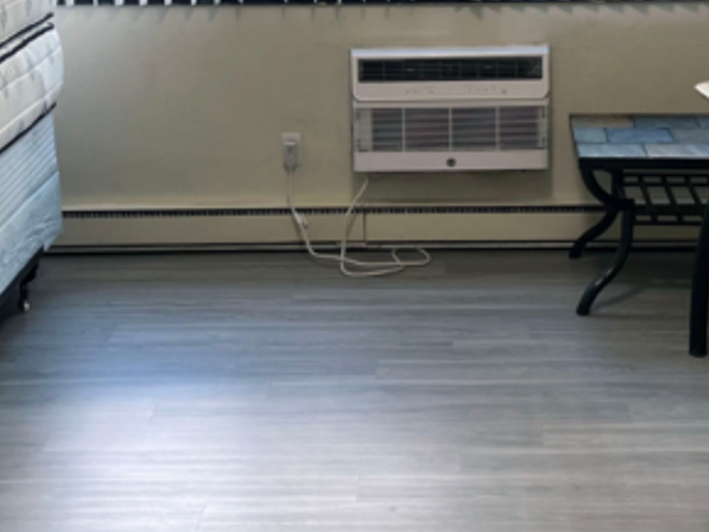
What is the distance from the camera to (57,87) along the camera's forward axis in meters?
4.14

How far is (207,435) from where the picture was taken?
129 inches

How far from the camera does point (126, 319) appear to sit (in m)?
4.06

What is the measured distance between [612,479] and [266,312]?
1.38 meters

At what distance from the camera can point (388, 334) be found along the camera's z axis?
12.8ft

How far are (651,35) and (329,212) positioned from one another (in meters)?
1.17

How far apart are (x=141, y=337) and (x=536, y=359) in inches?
42.2

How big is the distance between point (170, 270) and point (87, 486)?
153cm

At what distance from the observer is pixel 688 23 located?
4.42 metres

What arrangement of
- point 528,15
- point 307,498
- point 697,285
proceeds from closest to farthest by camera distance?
point 307,498 → point 697,285 → point 528,15

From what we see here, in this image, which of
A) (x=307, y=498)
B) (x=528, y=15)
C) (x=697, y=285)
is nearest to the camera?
(x=307, y=498)

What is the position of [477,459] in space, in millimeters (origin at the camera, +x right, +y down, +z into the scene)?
(266, 415, 3103)

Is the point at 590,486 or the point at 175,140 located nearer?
the point at 590,486

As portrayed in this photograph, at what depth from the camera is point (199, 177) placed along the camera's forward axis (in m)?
4.64

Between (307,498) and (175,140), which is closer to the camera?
(307,498)

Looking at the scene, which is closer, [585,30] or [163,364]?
[163,364]

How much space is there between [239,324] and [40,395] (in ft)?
2.17

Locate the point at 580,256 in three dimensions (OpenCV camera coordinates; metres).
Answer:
(0.72, -0.03, 4.54)

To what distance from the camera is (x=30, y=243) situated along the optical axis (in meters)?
3.98

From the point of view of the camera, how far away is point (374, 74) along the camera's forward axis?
4.45 meters

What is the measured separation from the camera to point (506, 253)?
461cm

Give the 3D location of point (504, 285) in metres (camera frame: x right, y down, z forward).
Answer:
(0.45, 0.06, 4.28)

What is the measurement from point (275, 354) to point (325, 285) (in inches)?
23.6
